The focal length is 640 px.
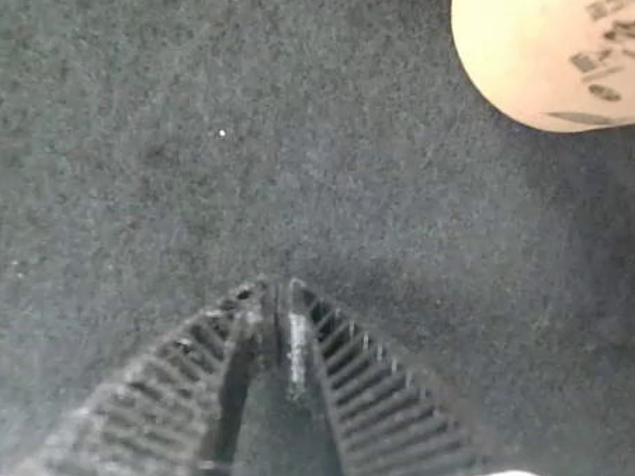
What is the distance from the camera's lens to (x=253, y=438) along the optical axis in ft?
0.46

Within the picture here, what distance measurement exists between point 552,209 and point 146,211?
9.9cm

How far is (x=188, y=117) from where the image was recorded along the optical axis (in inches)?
5.90

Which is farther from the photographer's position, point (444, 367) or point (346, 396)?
point (444, 367)

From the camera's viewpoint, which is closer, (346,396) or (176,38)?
(346,396)

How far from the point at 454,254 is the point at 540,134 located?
1.49 inches

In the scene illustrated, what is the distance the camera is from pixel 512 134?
0.16m

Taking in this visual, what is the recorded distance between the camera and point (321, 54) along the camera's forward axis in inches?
6.08

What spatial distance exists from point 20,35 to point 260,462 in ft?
0.36

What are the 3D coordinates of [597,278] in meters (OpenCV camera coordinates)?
(0.070, 0.010, 0.160)

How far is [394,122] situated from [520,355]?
6.5cm

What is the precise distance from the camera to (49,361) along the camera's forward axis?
137mm

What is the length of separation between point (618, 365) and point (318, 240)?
0.265ft

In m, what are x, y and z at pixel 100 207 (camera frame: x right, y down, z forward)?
(-0.049, -0.007, 0.145)

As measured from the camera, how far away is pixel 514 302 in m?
0.16

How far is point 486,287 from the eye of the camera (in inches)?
6.19

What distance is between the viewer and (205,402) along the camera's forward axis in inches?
3.87

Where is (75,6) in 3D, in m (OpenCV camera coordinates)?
(-0.057, -0.054, 0.148)

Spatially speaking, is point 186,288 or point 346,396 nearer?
point 346,396

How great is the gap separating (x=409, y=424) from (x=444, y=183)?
0.249 ft

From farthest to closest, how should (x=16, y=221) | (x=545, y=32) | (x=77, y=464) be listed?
(x=16, y=221), (x=545, y=32), (x=77, y=464)

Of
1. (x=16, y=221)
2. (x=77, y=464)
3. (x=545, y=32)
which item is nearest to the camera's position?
(x=77, y=464)

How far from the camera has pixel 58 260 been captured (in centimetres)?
14.2
